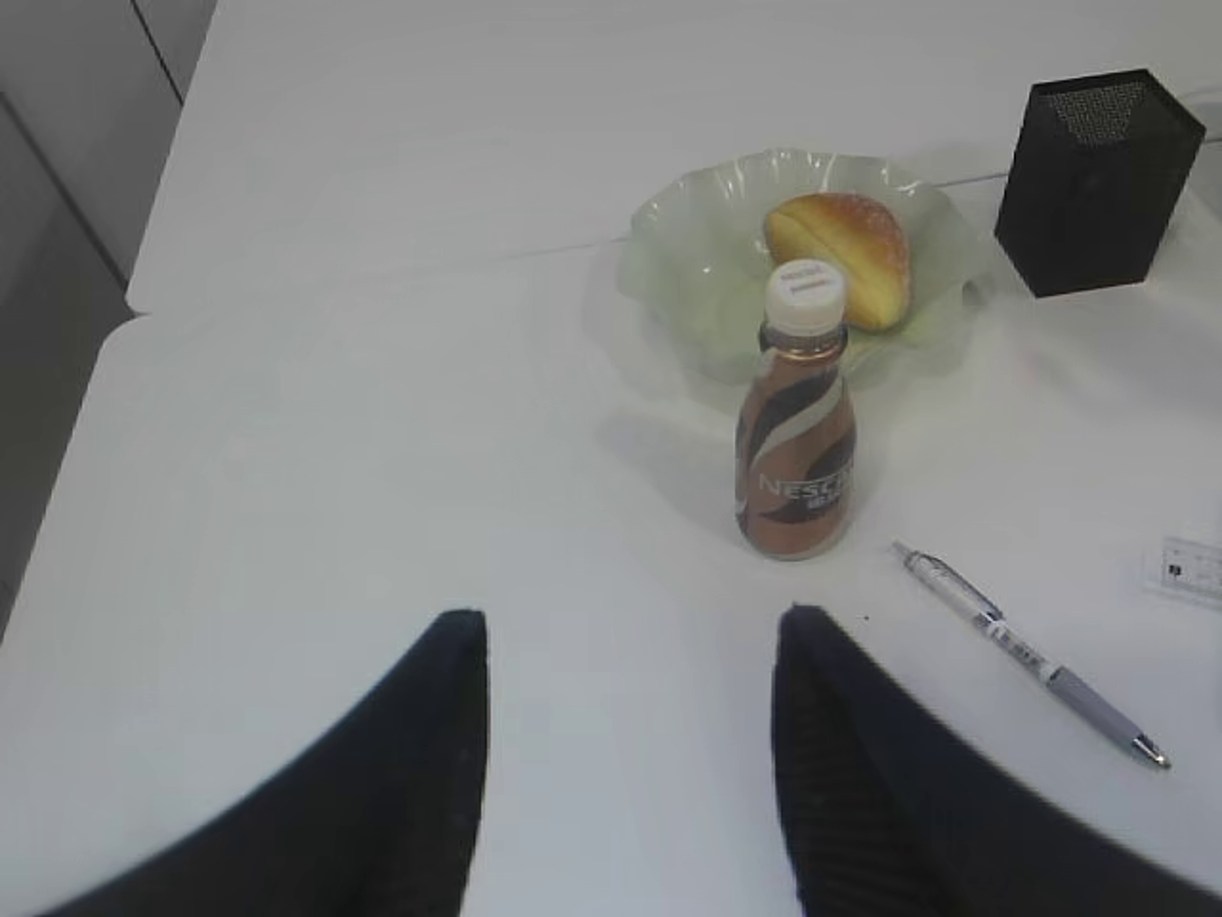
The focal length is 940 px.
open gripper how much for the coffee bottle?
1.9 in.

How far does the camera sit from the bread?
22.2 in.

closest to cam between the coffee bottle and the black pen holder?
The coffee bottle.

